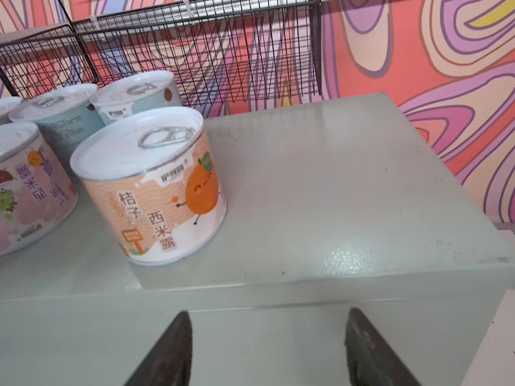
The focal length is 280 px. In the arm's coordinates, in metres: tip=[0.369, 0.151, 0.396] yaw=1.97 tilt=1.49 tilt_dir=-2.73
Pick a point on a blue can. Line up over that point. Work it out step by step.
Blue can: at (62, 112)
Going straight down, the gripper lands at: (275, 377)
Gap right in the picture ≈ -0.166 m
Gap up in the picture ≈ 0.174 m
Picture right, in the arm's axes = (cos(yaw), sin(yaw)) = (cos(1.97), sin(1.97)) = (-0.389, 0.921)
Picture up, in the arm's axes = (-sin(yaw), cos(yaw)) = (-0.921, -0.389)
Move = gap right × picture right + gap up × picture up = -0.166 × (-0.389, 0.921) + 0.174 × (-0.921, -0.389) = (-0.096, -0.221) m
Target = tip + move = (0.369, 0.151) + (-0.096, -0.221) = (0.273, -0.070) m
Length of the move = √((-0.096)² + (-0.221)²) = 0.241 m
Lined up before the move (within 0.02 m)? 0.241 ≥ 0.02, so no
